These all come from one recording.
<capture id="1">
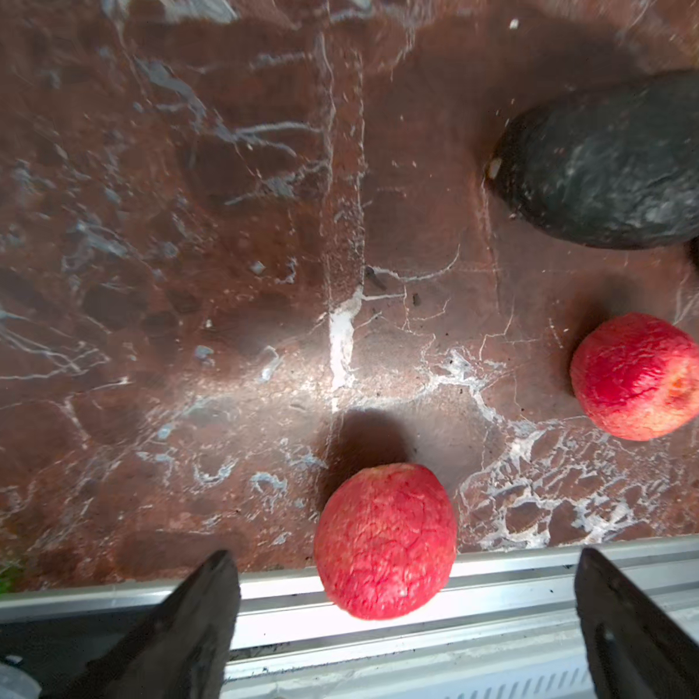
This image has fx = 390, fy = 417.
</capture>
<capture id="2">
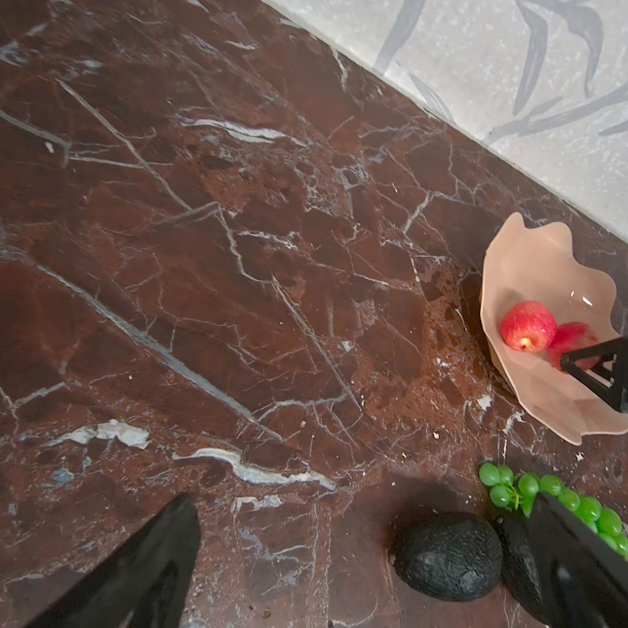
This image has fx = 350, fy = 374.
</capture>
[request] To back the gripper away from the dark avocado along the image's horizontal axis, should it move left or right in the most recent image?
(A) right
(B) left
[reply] (B) left
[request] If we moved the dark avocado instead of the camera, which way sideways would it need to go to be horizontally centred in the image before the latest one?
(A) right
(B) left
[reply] (B) left
